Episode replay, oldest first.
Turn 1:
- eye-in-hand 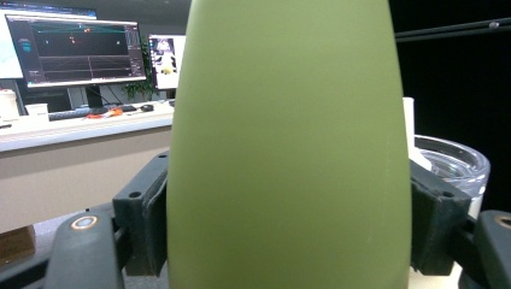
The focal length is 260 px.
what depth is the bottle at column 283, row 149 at 2.2 in
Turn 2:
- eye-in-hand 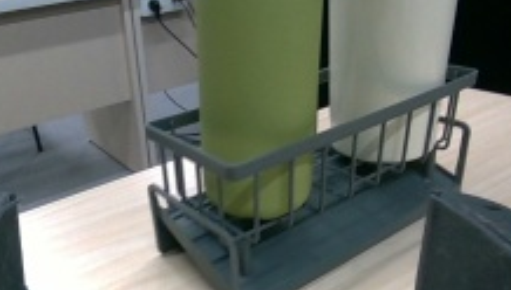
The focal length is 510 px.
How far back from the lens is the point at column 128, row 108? 71.6 in
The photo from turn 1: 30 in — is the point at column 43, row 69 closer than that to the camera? nope
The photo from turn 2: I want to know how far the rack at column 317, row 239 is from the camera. 14.0 in
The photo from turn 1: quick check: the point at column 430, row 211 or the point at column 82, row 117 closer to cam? the point at column 430, row 211
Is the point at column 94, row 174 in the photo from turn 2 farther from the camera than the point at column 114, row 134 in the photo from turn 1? yep
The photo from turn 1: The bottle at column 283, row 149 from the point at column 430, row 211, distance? 1.9 in
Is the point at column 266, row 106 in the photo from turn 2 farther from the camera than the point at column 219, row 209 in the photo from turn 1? yep
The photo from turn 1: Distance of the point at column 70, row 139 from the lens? 44.5 in
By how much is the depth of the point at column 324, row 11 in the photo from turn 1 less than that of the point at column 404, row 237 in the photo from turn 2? 13.2 in
